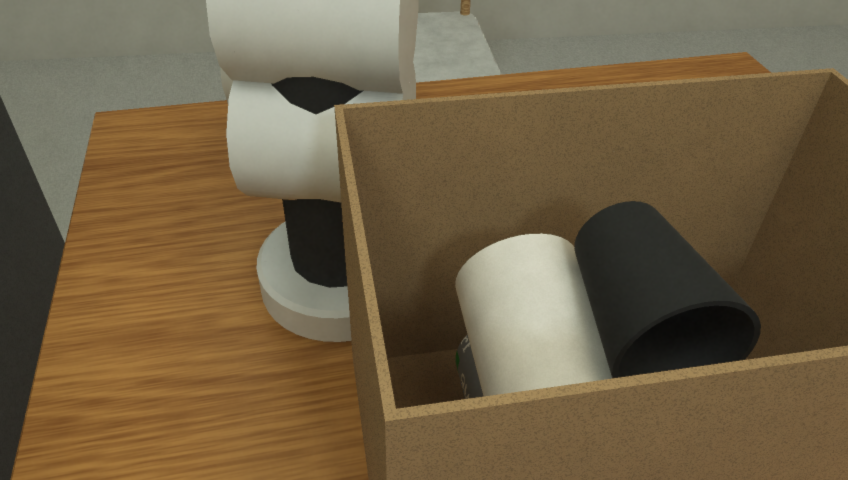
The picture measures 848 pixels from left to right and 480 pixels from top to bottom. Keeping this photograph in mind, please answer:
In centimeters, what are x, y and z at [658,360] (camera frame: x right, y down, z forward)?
(11.8, 6.1, 35.0)

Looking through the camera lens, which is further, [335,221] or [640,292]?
[335,221]

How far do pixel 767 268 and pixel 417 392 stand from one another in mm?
264

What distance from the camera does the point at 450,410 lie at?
0.233 metres

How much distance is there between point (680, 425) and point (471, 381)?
18.9cm

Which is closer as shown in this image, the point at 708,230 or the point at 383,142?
the point at 383,142

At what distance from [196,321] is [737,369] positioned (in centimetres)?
41.7

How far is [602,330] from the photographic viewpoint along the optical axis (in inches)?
12.86

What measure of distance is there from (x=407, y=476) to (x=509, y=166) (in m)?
0.218

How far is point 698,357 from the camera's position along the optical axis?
13.54 inches

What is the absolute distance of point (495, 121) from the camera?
396 millimetres

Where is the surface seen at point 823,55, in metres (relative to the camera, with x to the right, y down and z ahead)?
(1.645, -0.760, 2.862)

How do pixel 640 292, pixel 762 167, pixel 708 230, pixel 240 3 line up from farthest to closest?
pixel 708 230 → pixel 762 167 → pixel 240 3 → pixel 640 292

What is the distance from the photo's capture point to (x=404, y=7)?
1.306ft

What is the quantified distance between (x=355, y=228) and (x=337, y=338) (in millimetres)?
243

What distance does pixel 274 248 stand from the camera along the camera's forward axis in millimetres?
560

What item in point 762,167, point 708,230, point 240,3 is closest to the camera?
point 240,3

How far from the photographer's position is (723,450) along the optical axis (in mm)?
288

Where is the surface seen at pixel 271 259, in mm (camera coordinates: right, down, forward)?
(-121, 15, 551)

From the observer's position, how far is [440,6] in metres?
2.771

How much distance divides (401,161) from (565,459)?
0.652 ft

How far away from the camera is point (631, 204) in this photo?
14.05 inches

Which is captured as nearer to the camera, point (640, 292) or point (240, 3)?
point (640, 292)
